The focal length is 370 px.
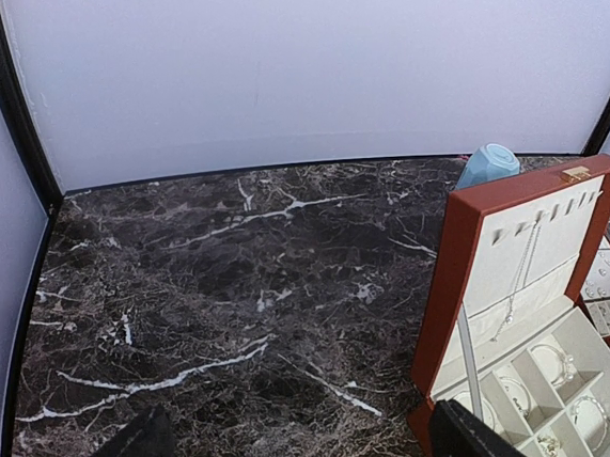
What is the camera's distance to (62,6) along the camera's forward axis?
13.01 inches

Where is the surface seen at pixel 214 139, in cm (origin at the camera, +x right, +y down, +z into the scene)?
(-13.7, -13.5, 53.2)

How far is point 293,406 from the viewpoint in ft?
1.018

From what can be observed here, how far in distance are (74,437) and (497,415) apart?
0.410m

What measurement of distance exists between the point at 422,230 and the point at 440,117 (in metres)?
0.239

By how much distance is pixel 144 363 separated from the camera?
324mm

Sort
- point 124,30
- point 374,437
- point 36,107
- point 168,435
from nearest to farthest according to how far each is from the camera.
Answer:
point 168,435 → point 374,437 → point 124,30 → point 36,107

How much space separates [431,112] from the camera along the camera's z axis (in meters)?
0.586

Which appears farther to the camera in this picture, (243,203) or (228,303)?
(243,203)

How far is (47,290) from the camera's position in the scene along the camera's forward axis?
367 millimetres

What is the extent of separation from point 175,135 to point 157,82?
8.8 centimetres

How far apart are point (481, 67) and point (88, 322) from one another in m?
0.688

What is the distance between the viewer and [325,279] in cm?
41.7

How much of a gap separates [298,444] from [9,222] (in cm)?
45.9

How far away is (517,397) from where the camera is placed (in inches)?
12.25

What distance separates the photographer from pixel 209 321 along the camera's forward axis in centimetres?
36.7

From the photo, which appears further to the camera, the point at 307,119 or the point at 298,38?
the point at 307,119

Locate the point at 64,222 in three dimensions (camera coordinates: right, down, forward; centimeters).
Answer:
(-34.5, -0.9, 44.9)

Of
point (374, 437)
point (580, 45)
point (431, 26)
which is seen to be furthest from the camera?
point (580, 45)

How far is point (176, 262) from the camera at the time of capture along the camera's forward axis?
1.374 ft

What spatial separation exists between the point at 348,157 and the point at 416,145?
0.424 feet

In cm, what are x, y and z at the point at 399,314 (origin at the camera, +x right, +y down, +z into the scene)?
(10.4, 9.4, 38.8)
